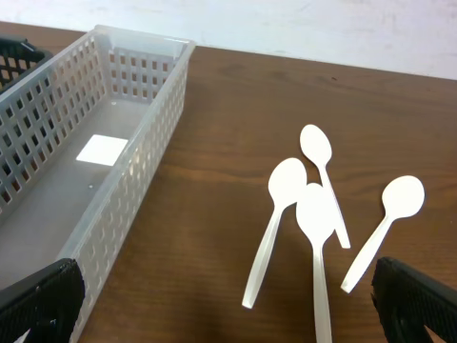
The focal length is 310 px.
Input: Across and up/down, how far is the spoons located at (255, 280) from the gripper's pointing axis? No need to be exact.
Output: 3 cm right, 11 cm down
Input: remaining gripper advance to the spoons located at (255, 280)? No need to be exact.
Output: 12 cm
